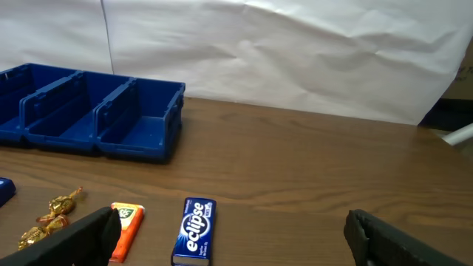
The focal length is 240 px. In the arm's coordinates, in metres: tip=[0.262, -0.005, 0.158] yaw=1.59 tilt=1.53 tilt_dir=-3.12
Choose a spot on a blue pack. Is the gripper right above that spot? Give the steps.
Blue pack: pixel (193, 247)
Spot straight below the gripper: below the image
Error right in the image ~ -0.026 m
Error up in the image ~ 0.080 m
Image right, in the arm's axes = (cos(yaw), sin(yaw)) = (cos(1.59), sin(1.59)) = (-0.019, 1.000)
Image up, in the arm's axes = (-sin(yaw), cos(yaw)) = (-1.000, -0.019)
Move = error right * image right + error up * image up = -0.026 * (-0.019, 1.000) + 0.080 * (-1.000, -0.019) = (-0.080, -0.028) m
Goal = tip + move = (0.262, -0.005) + (-0.080, -0.028) = (0.182, -0.033) m
Length of the move = sqrt((-0.080)**2 + (-0.028)**2) = 0.085 m
Lined up (within 0.02 m)? 0.085 >= 0.02, so no
